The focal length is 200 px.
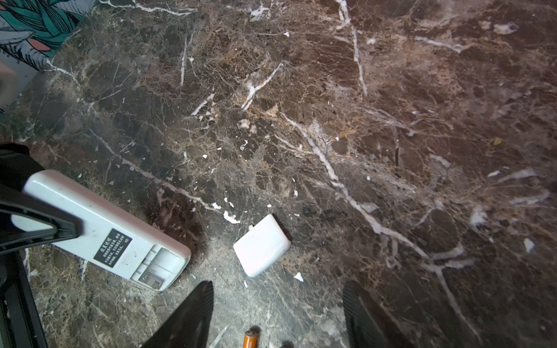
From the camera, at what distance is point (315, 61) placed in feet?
0.73

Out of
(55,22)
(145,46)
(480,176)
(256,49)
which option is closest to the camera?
(480,176)

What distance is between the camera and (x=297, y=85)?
222 mm

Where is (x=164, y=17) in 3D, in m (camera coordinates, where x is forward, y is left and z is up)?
(0.330, 0.190, 0.260)

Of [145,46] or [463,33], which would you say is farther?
[145,46]

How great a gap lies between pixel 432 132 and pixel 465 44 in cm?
9.0

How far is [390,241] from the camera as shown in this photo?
0.16 m

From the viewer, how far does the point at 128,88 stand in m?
0.31

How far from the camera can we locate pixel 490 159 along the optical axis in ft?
0.50

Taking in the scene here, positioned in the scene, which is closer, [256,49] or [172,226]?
[172,226]

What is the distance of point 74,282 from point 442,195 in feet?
1.33

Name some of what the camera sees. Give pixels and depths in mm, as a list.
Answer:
- cover (262, 245): 181 mm

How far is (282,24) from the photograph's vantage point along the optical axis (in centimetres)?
25.1

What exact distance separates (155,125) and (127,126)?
0.05 meters

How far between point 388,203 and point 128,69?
419mm

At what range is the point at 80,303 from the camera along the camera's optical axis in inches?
9.01

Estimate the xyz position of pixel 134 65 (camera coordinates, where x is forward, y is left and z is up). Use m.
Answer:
(0.319, 0.232, 0.178)

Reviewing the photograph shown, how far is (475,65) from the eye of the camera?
0.17 m
